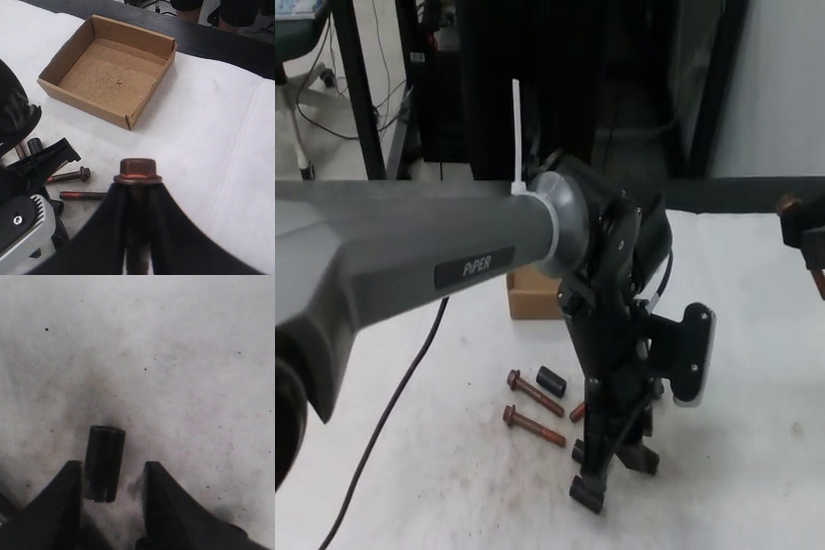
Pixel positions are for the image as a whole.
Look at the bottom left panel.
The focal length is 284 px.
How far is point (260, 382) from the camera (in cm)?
14.3
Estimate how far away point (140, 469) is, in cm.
14.6
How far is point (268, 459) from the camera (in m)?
0.142
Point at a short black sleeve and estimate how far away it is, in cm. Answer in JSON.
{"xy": [104, 463], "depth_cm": 13.1}
